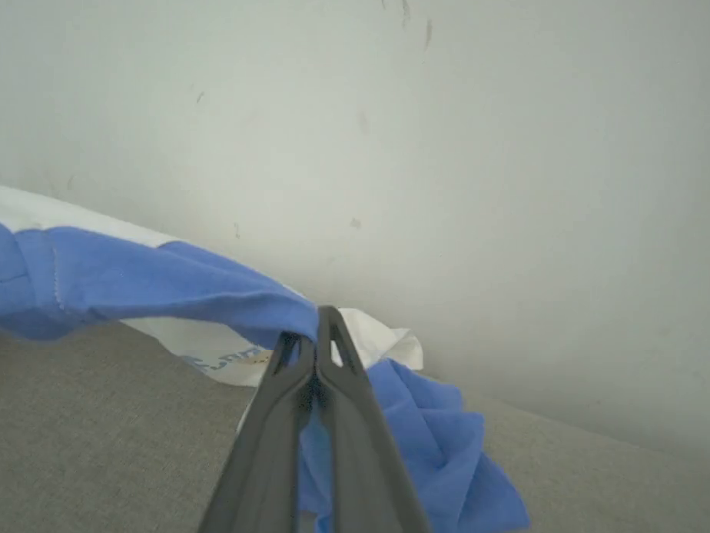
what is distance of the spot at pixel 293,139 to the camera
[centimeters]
31.2 centimeters

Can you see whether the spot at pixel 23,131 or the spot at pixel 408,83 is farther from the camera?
the spot at pixel 23,131

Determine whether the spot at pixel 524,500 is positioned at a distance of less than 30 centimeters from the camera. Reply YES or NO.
YES

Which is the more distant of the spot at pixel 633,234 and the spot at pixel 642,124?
the spot at pixel 633,234

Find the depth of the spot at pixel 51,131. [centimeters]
36.1 centimeters

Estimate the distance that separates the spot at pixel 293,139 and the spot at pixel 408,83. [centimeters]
10.1 centimeters

